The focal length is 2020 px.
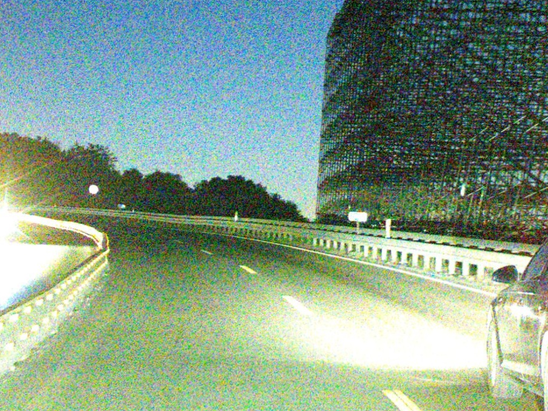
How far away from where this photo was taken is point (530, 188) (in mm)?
63056

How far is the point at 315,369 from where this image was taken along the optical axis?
733 inches

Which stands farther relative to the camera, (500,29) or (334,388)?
(500,29)

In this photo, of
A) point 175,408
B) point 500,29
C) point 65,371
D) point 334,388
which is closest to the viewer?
point 175,408

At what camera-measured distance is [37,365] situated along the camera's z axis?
1907cm

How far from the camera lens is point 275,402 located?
51.1 ft

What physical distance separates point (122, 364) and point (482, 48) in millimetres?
58255

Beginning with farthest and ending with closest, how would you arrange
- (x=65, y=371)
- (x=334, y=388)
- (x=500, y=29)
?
1. (x=500, y=29)
2. (x=65, y=371)
3. (x=334, y=388)

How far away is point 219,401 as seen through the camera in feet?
51.4

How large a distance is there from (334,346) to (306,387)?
5.04 m

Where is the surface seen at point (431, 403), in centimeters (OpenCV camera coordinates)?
(123, 154, 1578)

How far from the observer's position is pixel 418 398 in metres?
16.0

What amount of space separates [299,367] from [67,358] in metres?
2.51

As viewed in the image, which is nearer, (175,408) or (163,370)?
(175,408)

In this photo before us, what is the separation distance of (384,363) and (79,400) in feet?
15.4

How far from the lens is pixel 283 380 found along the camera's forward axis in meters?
17.7

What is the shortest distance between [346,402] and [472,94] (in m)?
63.8

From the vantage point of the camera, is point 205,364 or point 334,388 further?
point 205,364

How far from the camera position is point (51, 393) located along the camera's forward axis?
53.4ft

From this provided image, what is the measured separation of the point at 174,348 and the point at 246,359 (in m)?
1.38

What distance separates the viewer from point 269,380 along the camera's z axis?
1766 centimetres

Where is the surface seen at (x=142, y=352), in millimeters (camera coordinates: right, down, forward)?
(-1368, 1511, 20933)

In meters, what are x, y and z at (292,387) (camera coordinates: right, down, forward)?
(0.15, 1.52, 16.91)
